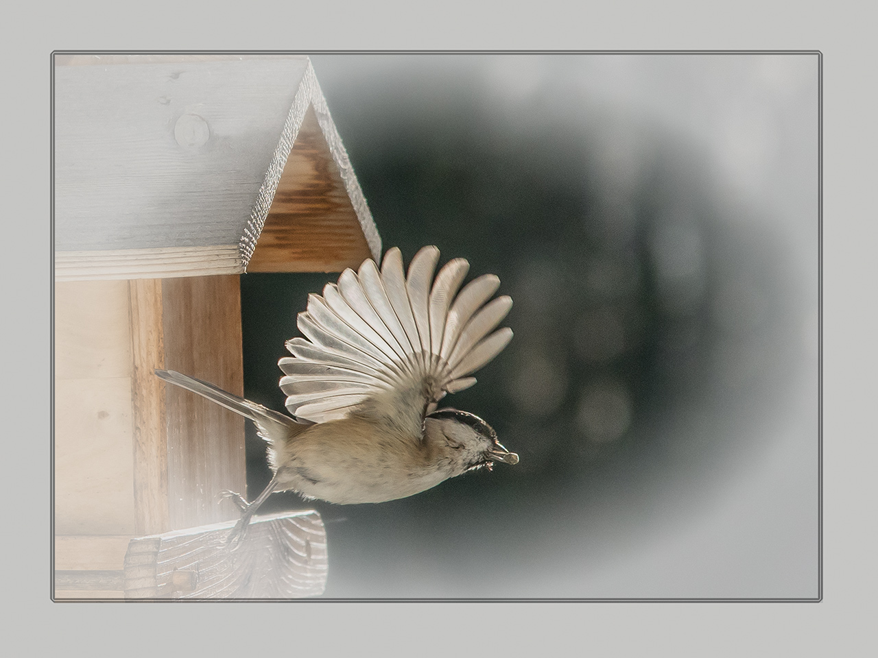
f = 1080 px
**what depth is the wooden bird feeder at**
Approximately 0.356 meters

